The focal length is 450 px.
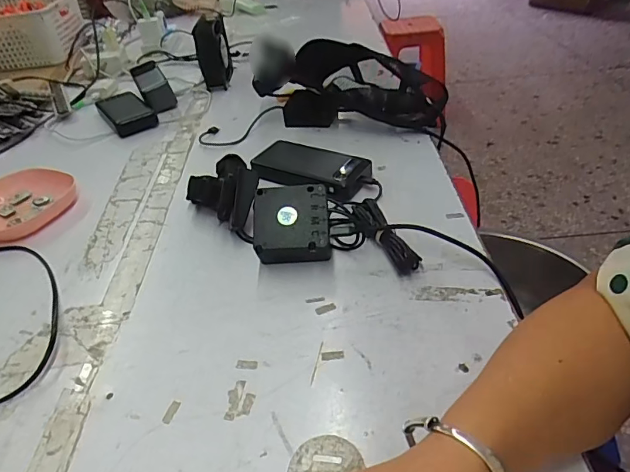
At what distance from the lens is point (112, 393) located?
0.393 m

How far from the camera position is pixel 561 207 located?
168.2 centimetres

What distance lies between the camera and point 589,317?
0.320m

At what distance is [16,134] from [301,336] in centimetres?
72.5

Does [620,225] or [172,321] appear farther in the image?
[620,225]

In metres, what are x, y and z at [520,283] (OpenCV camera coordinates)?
(0.338, 0.078, 0.748)

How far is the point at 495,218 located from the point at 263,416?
4.983ft

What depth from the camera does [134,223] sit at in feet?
1.931

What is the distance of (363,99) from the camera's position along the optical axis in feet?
2.371

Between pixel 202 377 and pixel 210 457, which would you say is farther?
pixel 202 377

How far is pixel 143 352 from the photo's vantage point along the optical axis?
42.4 cm

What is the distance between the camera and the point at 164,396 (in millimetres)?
385

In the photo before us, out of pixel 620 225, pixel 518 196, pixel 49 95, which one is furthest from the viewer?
pixel 518 196

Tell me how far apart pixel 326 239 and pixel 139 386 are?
21.6 centimetres

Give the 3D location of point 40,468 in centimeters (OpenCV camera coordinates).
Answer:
(-21.0, 17.8, 34.9)

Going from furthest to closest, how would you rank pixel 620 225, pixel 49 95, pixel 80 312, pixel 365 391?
pixel 620 225 → pixel 49 95 → pixel 80 312 → pixel 365 391

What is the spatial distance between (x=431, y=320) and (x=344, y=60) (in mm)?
527

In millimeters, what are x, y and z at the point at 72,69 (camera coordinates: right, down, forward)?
(-593, -407, 1116)

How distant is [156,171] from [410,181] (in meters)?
0.380

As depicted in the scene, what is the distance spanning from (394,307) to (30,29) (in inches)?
47.42

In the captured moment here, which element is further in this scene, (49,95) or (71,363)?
(49,95)

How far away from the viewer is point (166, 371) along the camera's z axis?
40.6 cm

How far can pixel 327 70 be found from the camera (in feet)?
2.543
